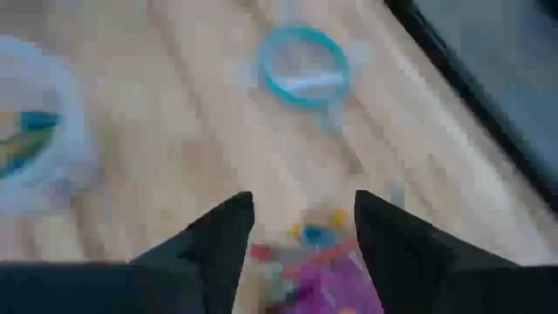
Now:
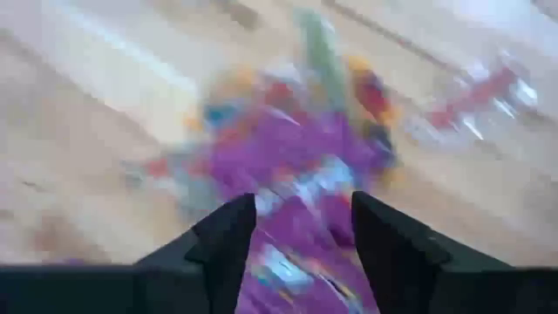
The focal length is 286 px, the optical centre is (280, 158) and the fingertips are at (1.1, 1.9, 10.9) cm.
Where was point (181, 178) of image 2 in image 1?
[276, 271]
